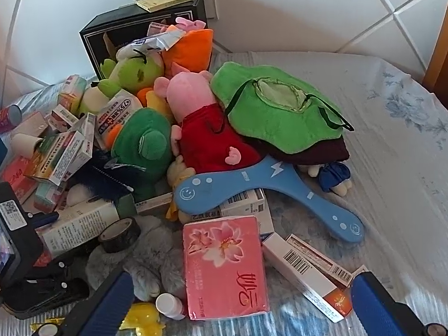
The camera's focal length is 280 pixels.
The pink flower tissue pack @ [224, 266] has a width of 9 centimeters.
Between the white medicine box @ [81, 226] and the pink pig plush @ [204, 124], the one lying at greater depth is the pink pig plush.
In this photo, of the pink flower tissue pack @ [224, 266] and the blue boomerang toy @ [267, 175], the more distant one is the blue boomerang toy.
